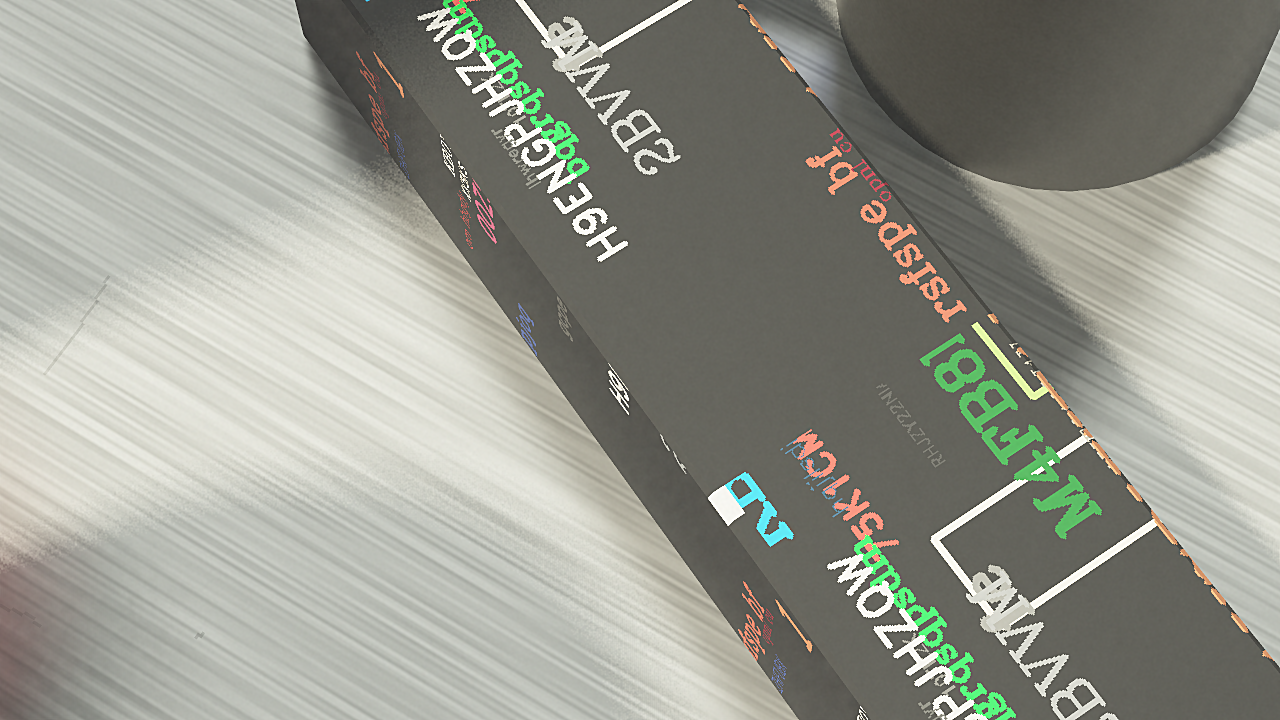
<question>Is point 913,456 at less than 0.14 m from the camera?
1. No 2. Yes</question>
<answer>1.</answer>
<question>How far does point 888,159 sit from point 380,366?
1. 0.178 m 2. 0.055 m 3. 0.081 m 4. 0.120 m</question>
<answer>3.</answer>
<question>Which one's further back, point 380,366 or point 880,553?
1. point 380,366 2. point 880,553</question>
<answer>1.</answer>
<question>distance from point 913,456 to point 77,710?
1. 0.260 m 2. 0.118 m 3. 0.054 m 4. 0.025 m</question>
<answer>2.</answer>
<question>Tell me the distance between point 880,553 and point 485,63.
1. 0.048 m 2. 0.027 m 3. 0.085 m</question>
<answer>3.</answer>
